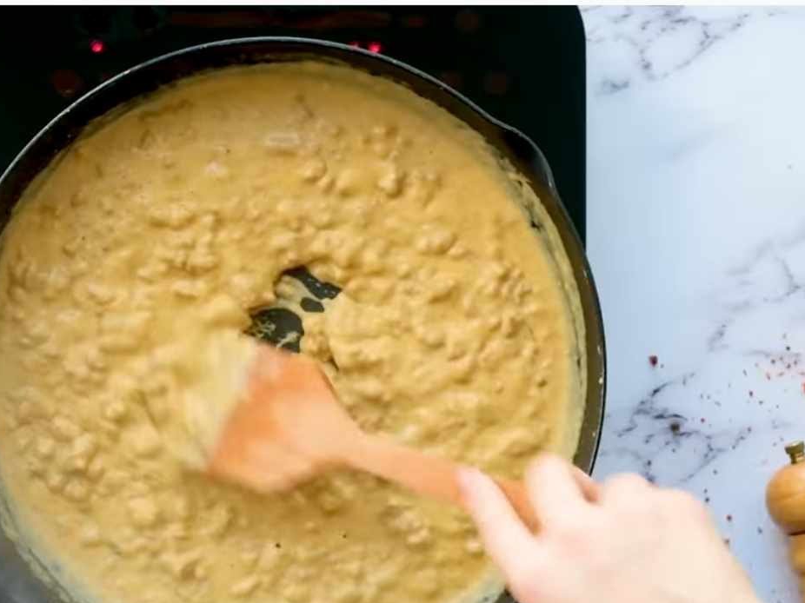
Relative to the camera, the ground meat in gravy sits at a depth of 79.6 cm.
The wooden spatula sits 74.8 cm from the camera.
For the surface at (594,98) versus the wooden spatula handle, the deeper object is the surface at (594,98).
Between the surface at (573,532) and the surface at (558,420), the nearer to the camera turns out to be the surface at (573,532).
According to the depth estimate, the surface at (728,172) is 87.6 cm from the camera.
